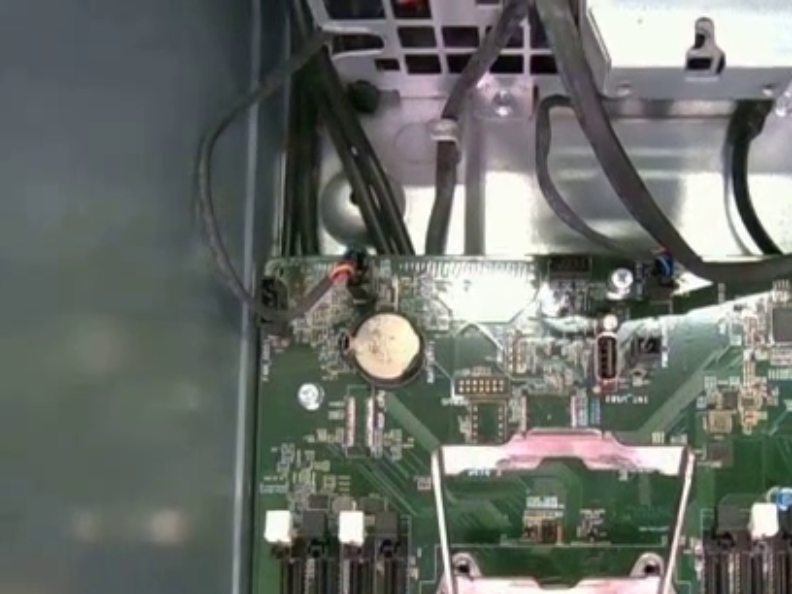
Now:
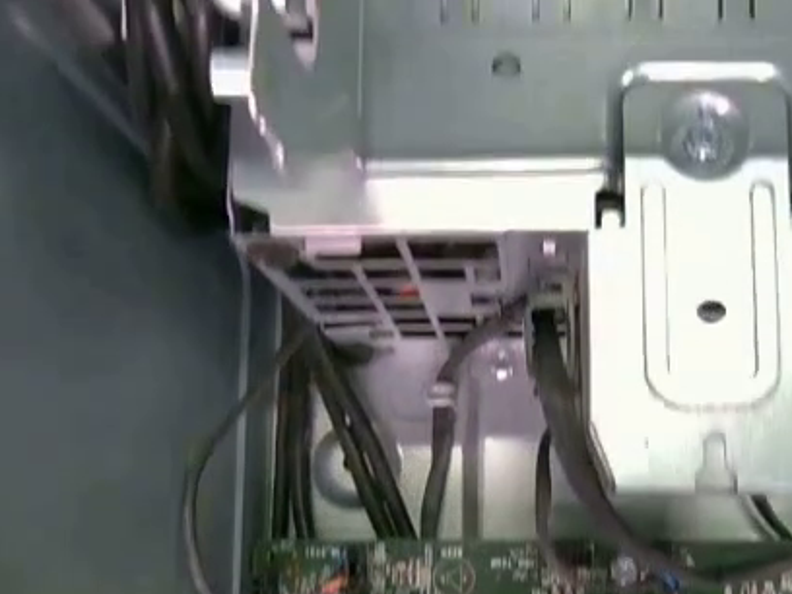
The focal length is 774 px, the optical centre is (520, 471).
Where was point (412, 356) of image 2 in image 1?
[416, 102]
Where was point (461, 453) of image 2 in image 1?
[463, 188]
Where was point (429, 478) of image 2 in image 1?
[433, 210]
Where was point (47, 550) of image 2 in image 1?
[75, 86]
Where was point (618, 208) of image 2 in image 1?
out of view
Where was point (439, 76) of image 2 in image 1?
out of view
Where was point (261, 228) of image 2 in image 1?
out of view
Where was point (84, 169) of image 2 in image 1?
out of view
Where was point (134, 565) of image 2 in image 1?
[153, 180]
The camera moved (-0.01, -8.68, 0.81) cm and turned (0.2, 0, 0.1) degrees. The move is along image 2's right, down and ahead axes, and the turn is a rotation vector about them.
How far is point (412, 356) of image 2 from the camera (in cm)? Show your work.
Same point in image 1: (416, 102)
Lens distortion: small
Without the rotation = (416, 102) rotated by (-0.2, 0, -0.1) degrees = (416, 105)
Parallax in y = 105 - 356 = -251 px
Pixels from centre = 105 - 471 = -366 px
Depth = (focal length * move down - pixels from centre * move ahead) / parallax = (774 * (-8.68) - (-366) * 0.81) / (-251) = (-6718.32 - (-296.46)) / (-251) = -6421.86 / (-251) = 25.6 cm
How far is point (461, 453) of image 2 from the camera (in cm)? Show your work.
Same point in image 1: (463, 188)
Lens distortion: small
Without the rotation = (463, 188) rotated by (-0.2, 0, -0.1) degrees = (463, 191)
Parallax in y = 191 - 453 = -262 px
Pixels from centre = 191 - 471 = -280 px
Depth = (focal length * move down - pixels from centre * move ahead) / parallax = (774 * (-8.68) - (-280) * 0.81) / (-262) = (-6718.32 - (-226.8)) / (-262) = -6491.52 / (-262) = 24.8 cm
